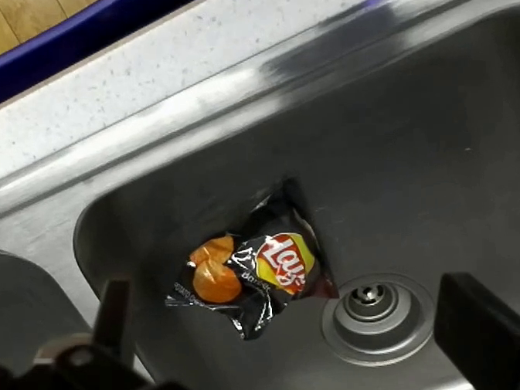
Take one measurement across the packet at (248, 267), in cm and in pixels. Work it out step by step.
Physical size ≈ 9.0 cm
Opposite edges: (222, 233), (281, 310)
Apparent size = √((281 - 222)² + (310 - 233)²) = 97 px
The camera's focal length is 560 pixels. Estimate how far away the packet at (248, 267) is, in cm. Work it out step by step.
Distance = focal length · physical size / apparent size = 560 · 9.0 / 97 = 52.0 cm
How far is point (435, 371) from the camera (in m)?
0.603
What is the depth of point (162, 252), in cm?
54.3
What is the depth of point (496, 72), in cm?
43.6
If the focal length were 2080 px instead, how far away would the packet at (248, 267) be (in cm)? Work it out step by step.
Distance = focal length · physical size / apparent size = 2080 · 9.0 / 97 = 193.0 cm
